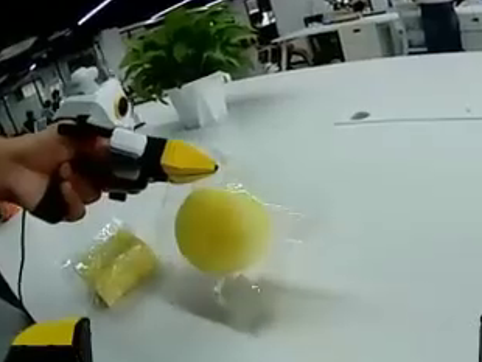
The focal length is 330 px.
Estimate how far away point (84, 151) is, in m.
0.268
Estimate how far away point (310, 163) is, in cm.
50.1
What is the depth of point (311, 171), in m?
0.477
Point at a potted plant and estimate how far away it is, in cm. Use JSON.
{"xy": [184, 59], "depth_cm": 72.6}
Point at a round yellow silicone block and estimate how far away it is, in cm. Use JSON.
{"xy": [223, 226], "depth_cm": 26.8}
